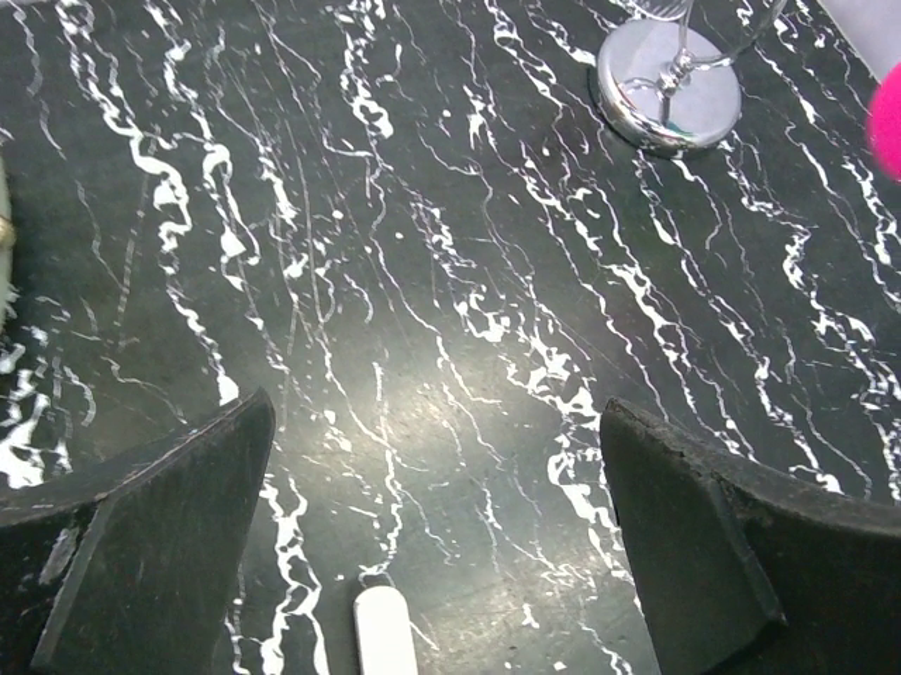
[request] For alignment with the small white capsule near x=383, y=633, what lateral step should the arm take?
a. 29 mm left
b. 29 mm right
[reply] a
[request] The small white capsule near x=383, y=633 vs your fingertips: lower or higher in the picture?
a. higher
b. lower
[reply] b
